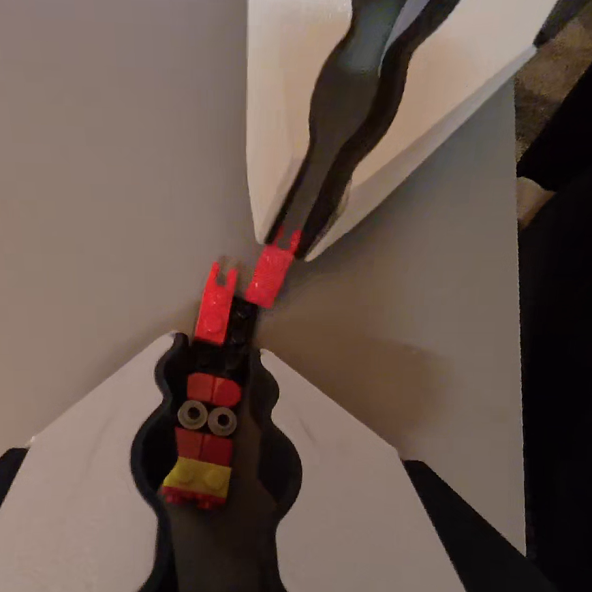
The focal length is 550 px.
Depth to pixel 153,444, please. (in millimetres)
96 millimetres
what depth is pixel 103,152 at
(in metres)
0.167 metres
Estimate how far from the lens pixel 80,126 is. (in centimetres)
16.8 centimetres
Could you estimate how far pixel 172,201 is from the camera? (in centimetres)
16.9 centimetres
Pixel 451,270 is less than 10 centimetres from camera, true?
no
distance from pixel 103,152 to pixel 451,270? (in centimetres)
11.7 centimetres
